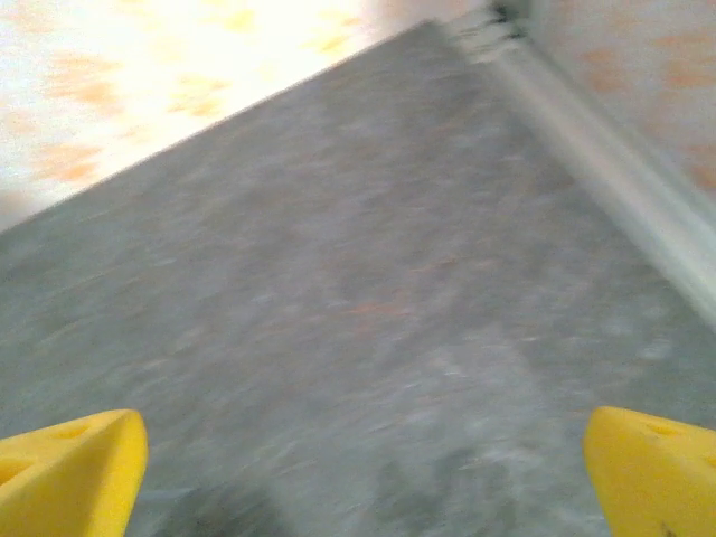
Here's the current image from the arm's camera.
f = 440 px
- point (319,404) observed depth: 31.5 cm
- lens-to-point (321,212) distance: 38.6 cm
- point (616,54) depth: 40.3 cm
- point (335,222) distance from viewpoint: 37.8 cm
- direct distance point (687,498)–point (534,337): 25.2 cm
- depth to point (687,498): 6.6 cm
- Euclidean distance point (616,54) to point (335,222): 30.6 cm
